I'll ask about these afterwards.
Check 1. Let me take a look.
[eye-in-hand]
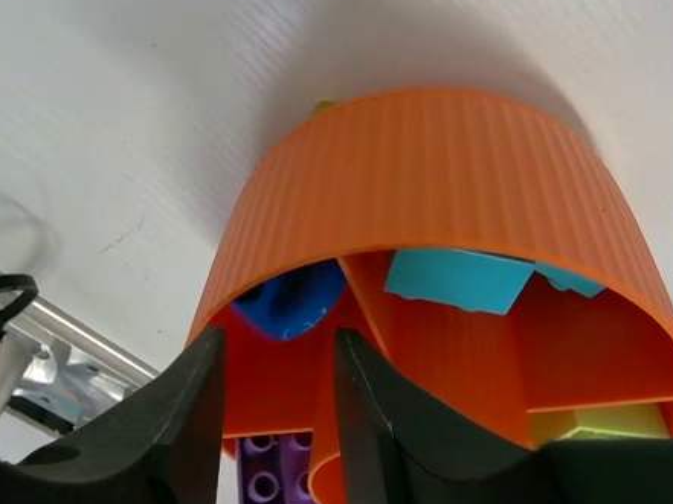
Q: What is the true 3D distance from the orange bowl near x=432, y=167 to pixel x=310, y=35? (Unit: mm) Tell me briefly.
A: Roughly 75 mm in a straight line.
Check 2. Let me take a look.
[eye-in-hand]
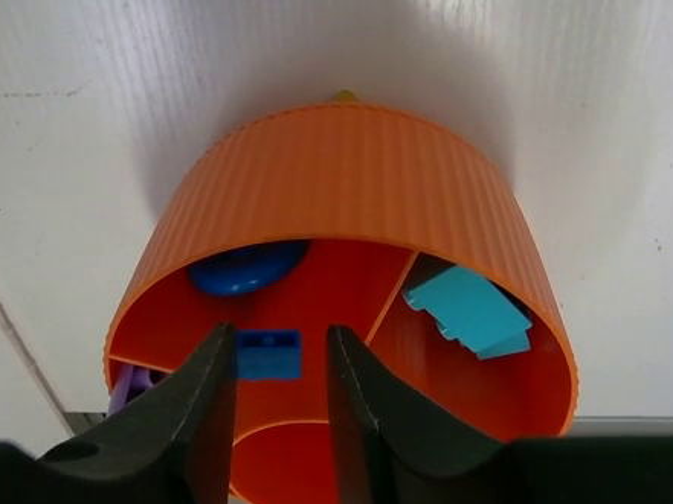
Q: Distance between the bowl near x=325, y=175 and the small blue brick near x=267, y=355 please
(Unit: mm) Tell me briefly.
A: roughly 55 mm
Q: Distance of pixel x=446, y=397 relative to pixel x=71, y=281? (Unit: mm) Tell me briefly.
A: roughly 193 mm
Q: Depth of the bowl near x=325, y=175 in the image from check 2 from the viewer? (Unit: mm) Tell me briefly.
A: 166 mm, roughly.
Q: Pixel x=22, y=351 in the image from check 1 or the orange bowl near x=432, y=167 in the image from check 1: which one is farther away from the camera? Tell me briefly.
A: I'd go with pixel x=22, y=351 in the image from check 1.
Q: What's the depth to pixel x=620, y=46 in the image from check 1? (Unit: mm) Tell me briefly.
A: Depth: 194 mm.
